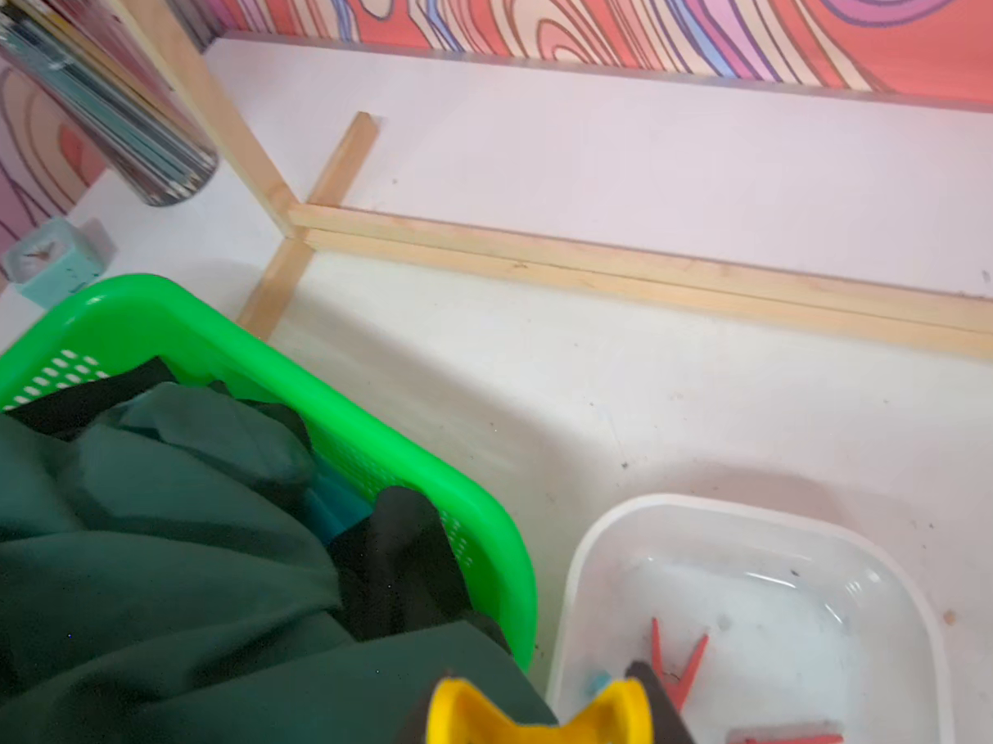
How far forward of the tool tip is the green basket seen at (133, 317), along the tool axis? About 28.9cm.
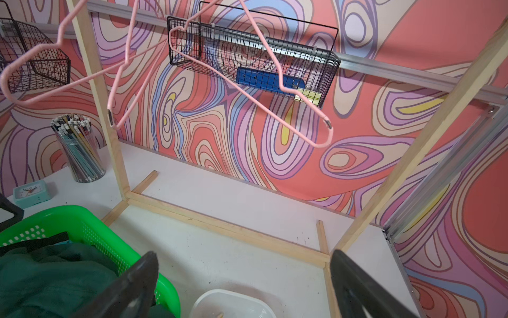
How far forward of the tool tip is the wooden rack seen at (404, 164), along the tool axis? About 20.8cm.
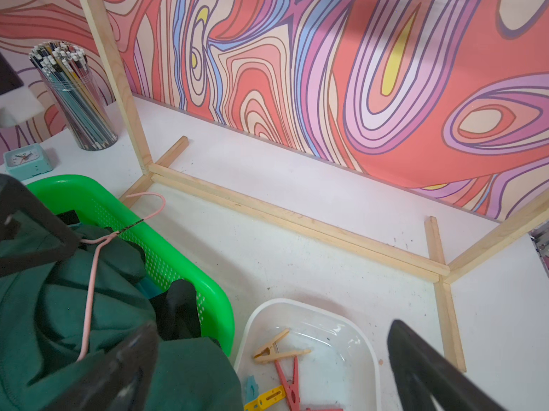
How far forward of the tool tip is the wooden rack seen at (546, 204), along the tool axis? About 18.6cm.
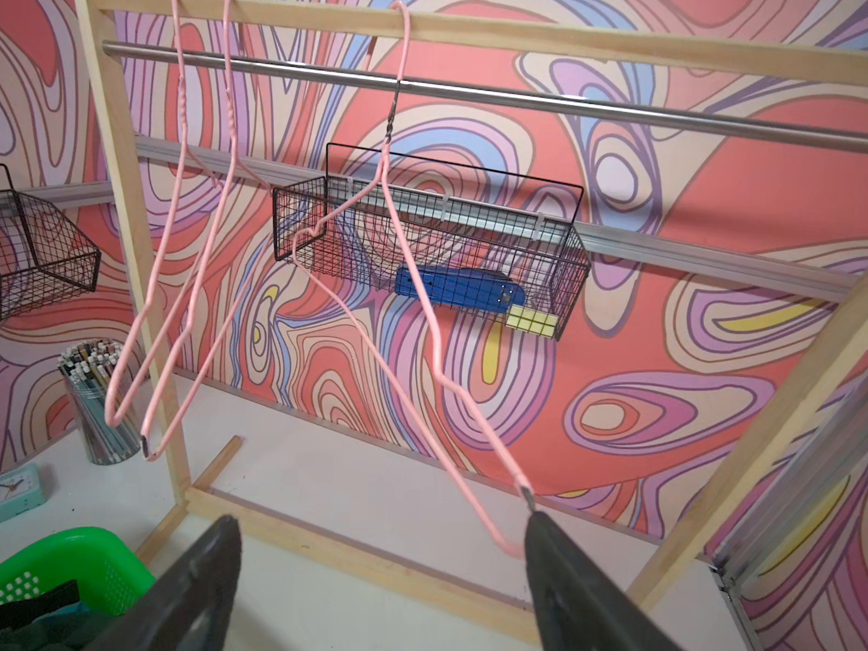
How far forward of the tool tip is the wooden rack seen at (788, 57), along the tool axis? About 18.3cm.
